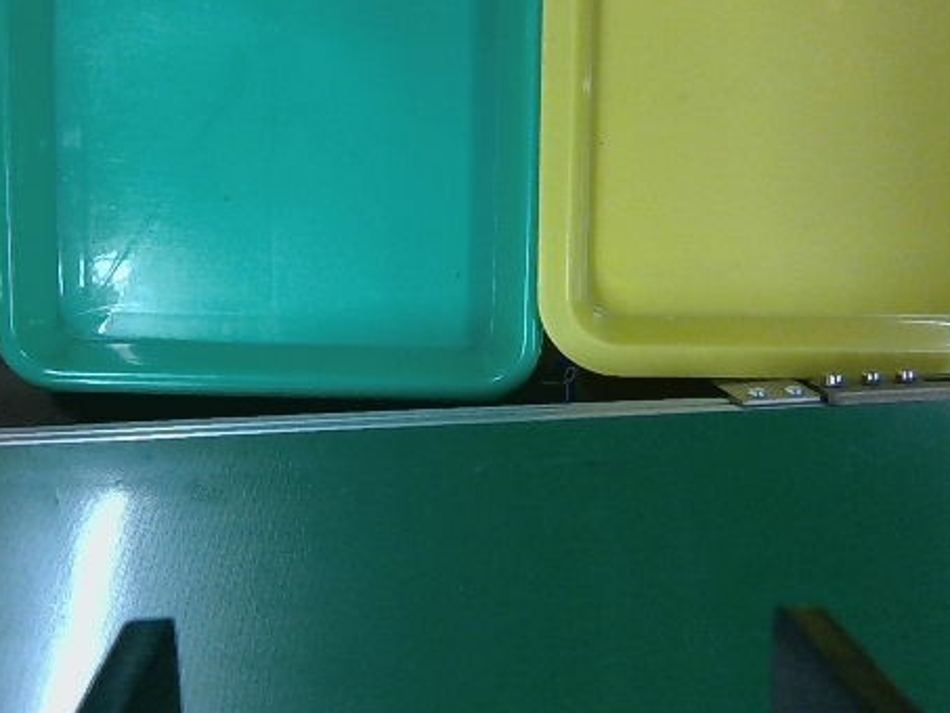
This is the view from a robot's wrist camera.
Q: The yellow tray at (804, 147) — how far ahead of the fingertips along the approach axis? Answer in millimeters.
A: 297mm
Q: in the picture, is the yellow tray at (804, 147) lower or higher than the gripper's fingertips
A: higher
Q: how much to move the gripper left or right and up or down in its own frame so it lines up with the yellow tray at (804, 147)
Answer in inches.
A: right: 6.8in, up: 3.4in
